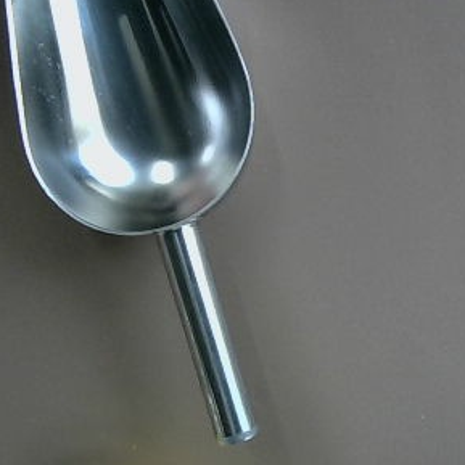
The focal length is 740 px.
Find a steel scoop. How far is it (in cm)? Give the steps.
Pixel: (131, 73)
Opposite edges: (40, 184), (245, 154)
Size in pixels = sqrt((245 - 40)**2 + (184 - 154)**2) = 207 px
Real size ~ 8.6 cm
Distance from the camera = focal length * real size / size in pixels = 740 * 8.6 / 207 = 30.7 cm
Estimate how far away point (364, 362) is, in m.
0.366
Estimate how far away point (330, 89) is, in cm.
33.4
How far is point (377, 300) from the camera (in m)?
0.357
